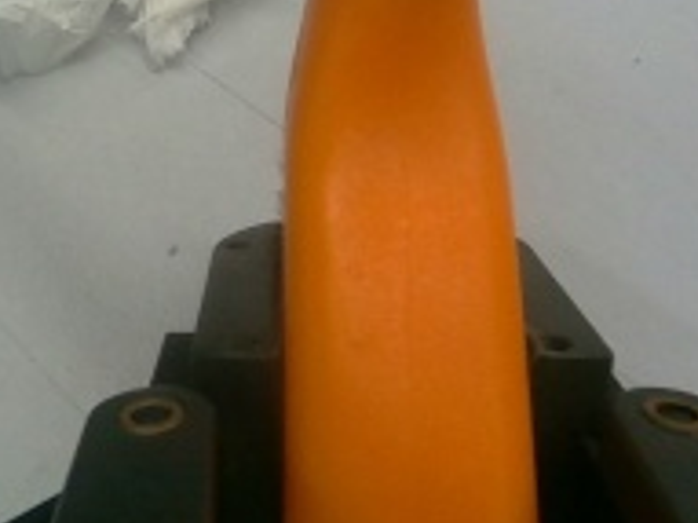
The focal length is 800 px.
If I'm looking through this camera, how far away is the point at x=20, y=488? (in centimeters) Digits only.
18.0
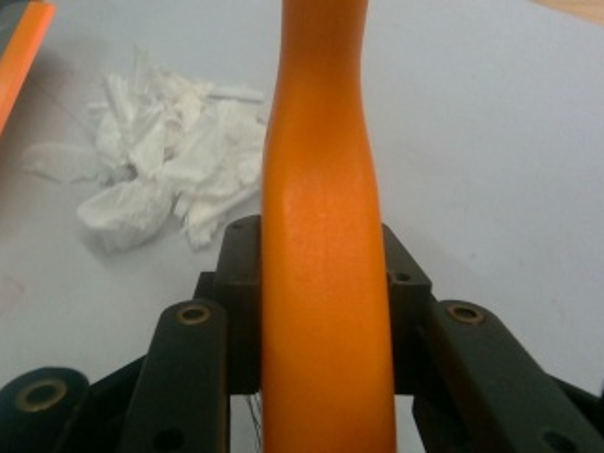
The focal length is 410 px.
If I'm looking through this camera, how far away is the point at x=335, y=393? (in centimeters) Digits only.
6.8
